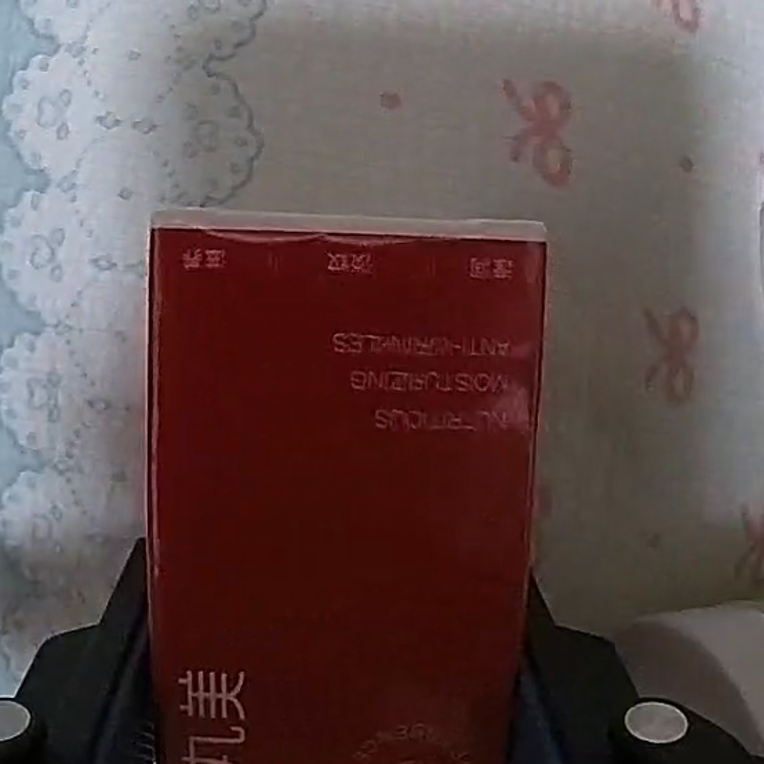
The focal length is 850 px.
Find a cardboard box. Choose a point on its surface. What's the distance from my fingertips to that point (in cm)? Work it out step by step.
Where the fingertips would meet: at (322, 589), depth ≈ 13.1 cm
Cardboard box: at (346, 379), depth ≈ 8.7 cm
Forward = object depth - fingertip depth = 8.7 - 13.1 = -4.4 cm
Right of the fingertips ≈ 0.3 cm
Down from the fingertips ≈ -3.4 cm
Total distance = sqrt(forward^2 + right^2 + down^2) = sqrt((-4.4)^2 + 0.3^2 + (-3.4)^2) = 5.6 cm
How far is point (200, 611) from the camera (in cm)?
8.7
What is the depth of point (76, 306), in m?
0.113
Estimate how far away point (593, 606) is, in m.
0.127
